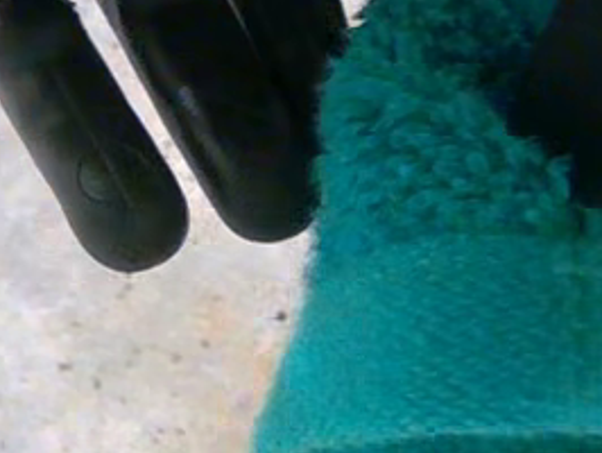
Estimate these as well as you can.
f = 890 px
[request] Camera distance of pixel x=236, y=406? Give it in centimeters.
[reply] 62.2
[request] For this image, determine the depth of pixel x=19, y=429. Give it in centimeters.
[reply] 69.0
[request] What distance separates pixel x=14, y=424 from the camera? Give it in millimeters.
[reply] 693
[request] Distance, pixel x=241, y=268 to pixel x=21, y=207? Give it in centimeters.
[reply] 22.8
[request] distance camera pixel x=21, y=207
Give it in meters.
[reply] 0.776
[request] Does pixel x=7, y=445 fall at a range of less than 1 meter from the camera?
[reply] yes
